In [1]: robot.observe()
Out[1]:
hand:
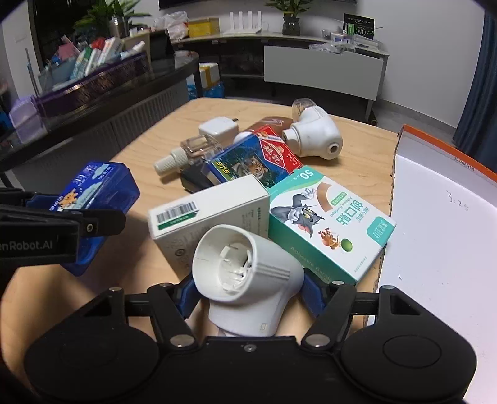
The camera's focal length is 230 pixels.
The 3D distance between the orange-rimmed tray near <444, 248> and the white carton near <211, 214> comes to 8.8in.
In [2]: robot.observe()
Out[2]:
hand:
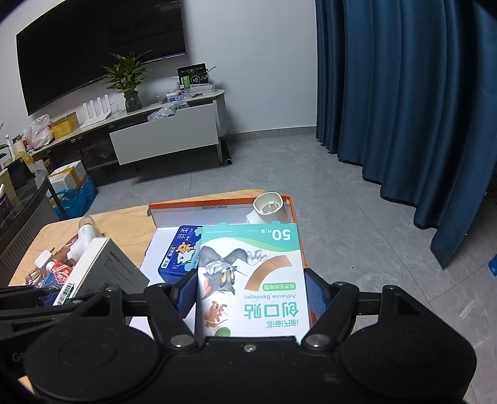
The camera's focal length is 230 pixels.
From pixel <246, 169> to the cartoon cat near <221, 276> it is 49.9in.
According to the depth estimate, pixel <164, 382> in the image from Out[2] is 1.6in from the camera.
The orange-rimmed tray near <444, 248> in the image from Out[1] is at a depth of 6.7in.
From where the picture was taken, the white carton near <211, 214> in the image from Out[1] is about 5.2in away.
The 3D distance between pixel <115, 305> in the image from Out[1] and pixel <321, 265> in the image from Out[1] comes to 5.0in.
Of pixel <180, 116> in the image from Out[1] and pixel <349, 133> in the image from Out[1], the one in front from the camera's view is pixel <349, 133> in the image from Out[1].
